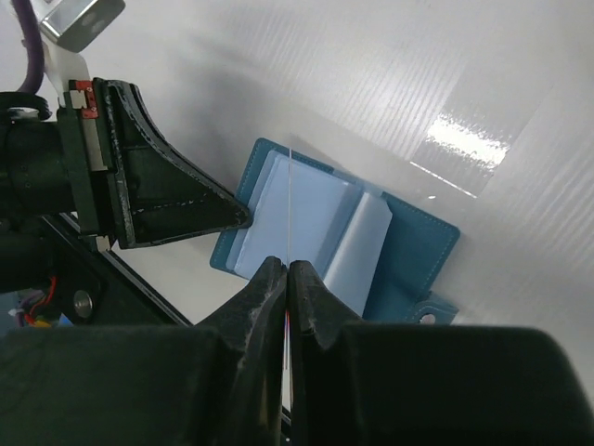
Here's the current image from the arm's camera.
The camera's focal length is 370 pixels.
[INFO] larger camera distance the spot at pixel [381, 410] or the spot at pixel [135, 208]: The spot at pixel [135, 208]
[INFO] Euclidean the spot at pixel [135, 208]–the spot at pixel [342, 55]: 7 in
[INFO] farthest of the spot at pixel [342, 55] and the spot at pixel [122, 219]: The spot at pixel [342, 55]
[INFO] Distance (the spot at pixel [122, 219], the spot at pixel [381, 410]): 9 in
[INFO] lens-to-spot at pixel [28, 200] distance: 8 in
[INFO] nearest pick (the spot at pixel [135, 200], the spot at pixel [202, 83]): The spot at pixel [135, 200]
